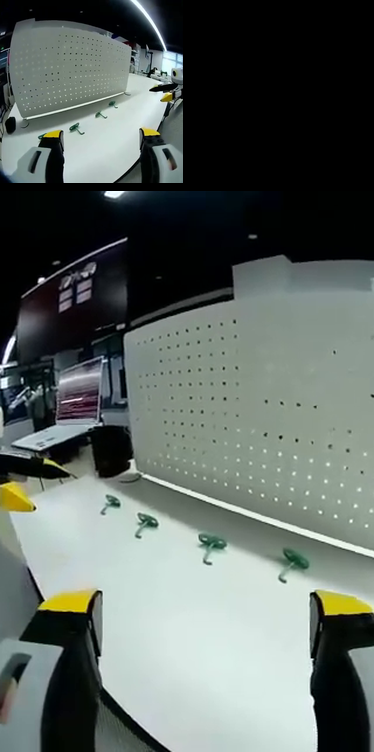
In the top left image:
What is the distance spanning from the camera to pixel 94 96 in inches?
17.64

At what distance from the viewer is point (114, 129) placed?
267 mm

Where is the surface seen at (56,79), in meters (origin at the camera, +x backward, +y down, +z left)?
(-0.306, -0.047, 0.145)

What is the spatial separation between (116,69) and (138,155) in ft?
1.516

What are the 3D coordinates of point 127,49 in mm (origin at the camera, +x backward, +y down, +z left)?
(-468, -301, -240)

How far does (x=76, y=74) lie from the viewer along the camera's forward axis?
0.348m

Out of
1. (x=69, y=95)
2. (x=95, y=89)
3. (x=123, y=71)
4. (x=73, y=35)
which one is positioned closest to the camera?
(x=73, y=35)

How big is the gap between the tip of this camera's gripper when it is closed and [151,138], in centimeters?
8.2

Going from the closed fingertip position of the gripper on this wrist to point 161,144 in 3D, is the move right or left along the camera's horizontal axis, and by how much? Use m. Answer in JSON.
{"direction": "right", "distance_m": 0.057}

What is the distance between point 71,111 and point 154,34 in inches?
174.62

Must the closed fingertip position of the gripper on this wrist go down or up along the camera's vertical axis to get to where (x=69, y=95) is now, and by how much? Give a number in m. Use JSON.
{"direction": "up", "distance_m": 0.035}

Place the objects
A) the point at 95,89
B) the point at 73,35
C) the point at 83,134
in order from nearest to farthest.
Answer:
the point at 83,134
the point at 73,35
the point at 95,89

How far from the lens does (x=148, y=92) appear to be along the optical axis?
2.119ft

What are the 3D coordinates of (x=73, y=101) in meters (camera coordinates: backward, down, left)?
(-0.387, 0.047, 0.087)

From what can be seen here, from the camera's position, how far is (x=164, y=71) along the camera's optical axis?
3.640 m

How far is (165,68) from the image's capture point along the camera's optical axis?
3564 millimetres

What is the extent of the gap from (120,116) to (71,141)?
0.237 m

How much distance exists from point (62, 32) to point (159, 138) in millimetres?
397

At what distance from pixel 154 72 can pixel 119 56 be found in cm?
418.6

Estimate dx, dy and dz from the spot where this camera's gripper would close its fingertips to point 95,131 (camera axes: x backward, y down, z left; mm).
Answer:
(-136, 88, 2)

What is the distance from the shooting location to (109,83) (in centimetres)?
48.0

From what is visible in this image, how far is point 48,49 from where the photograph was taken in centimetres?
24.5

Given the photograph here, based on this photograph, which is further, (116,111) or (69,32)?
(116,111)

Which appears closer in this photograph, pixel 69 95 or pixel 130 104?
pixel 69 95

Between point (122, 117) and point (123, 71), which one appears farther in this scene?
point (123, 71)

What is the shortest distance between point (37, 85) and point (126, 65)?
21.70 inches

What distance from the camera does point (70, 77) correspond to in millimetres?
338
